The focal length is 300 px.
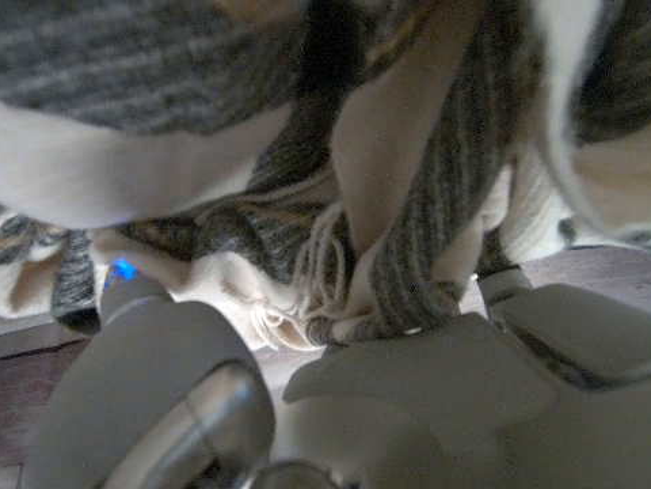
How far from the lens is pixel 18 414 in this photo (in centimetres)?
39.7

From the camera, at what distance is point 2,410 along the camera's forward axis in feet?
1.328

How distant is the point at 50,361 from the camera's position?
41.9 centimetres

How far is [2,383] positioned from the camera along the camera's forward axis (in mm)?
420
